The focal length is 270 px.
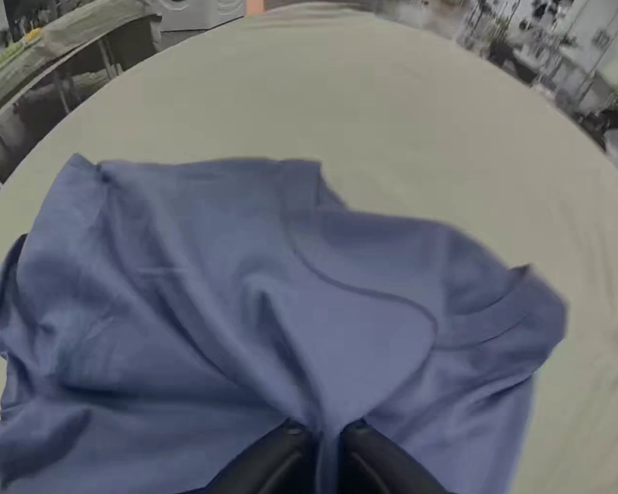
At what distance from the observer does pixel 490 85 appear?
1.540 ft

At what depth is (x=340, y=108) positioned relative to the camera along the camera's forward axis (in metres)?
0.25

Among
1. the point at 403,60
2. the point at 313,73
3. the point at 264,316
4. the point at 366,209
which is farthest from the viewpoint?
the point at 403,60

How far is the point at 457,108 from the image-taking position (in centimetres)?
32.1

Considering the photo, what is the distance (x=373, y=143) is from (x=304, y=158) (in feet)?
0.22

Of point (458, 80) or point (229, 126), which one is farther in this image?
point (458, 80)

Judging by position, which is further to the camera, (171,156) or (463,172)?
(463,172)

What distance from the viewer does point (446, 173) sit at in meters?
0.23

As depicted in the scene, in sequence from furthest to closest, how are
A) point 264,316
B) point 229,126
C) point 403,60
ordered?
point 403,60
point 229,126
point 264,316

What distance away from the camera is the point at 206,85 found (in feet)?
0.85

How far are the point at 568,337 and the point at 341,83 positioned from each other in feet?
1.14

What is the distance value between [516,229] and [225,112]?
287mm

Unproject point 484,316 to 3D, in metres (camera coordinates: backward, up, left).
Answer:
(-0.136, -0.038, -0.103)

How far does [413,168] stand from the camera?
0.22m

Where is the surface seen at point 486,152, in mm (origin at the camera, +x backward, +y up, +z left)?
(-271, 121, -205)

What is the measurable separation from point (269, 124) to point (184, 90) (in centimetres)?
12.1

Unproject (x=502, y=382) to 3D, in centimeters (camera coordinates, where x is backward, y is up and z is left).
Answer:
(-11.6, -7.4, -11.1)

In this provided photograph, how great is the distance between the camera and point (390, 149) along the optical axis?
229mm

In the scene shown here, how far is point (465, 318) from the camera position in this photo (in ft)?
0.45

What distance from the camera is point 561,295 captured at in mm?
179

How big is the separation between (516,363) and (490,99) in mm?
506

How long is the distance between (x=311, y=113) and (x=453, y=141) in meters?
0.15

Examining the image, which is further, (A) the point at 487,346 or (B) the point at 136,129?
(B) the point at 136,129
